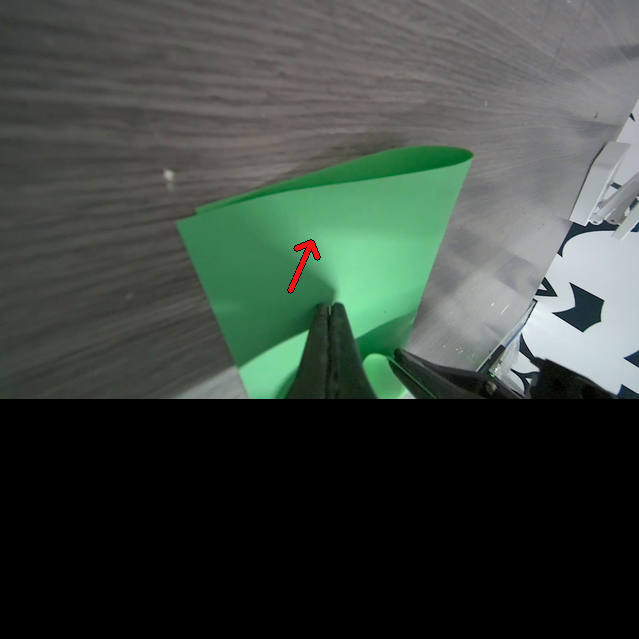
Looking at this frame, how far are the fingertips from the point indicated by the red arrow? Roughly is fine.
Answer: 0.04 m
